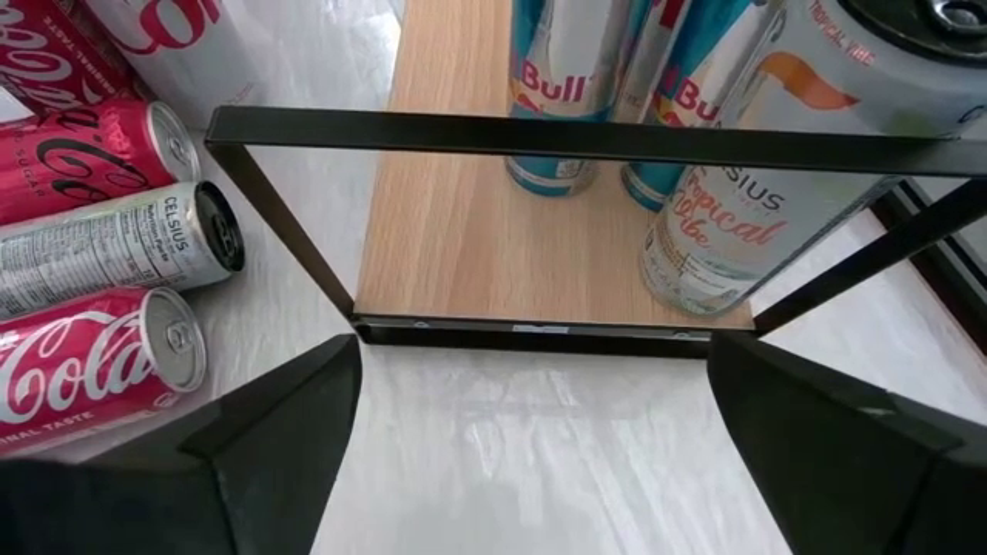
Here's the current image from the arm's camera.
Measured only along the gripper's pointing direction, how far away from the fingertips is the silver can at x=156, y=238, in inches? 5.8 in
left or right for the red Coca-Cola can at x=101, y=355 left
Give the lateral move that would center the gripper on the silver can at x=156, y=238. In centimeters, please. 18.0 cm left
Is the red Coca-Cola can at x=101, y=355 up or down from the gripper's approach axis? down
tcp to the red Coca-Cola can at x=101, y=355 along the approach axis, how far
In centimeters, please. 9.5 cm
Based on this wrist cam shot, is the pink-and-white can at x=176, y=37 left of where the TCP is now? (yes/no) yes
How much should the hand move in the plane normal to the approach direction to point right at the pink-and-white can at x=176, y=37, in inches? 7.3 in left, 3.3 in up
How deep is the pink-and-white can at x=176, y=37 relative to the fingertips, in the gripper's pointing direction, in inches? 8.3 in
